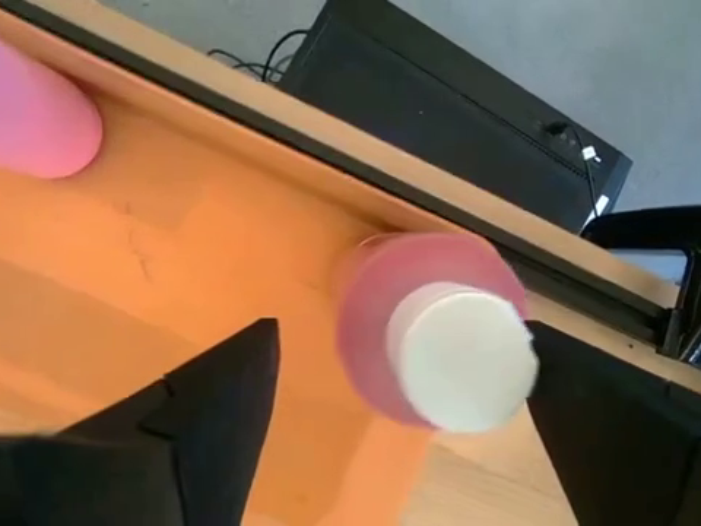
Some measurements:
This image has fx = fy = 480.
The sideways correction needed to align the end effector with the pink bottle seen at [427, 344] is 0.3 cm right.
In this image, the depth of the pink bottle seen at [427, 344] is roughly 9.1 cm.
